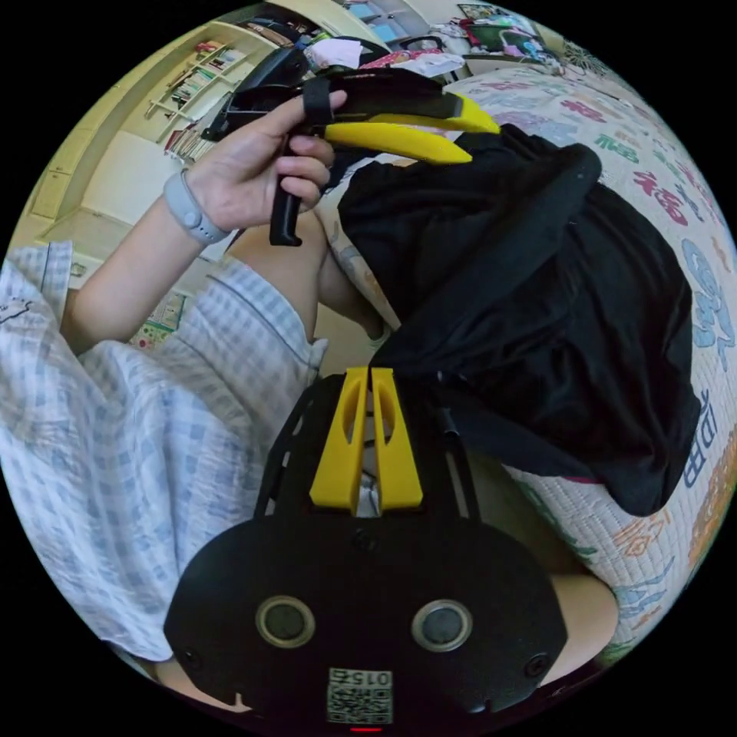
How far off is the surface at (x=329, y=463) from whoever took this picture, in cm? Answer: 7.0
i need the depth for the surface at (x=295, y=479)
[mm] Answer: 64
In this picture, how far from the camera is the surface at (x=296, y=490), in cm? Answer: 6.1
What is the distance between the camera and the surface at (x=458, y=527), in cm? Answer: 4.6
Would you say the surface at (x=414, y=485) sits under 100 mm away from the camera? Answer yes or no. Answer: Yes
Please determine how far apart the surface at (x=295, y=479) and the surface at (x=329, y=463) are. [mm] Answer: 13
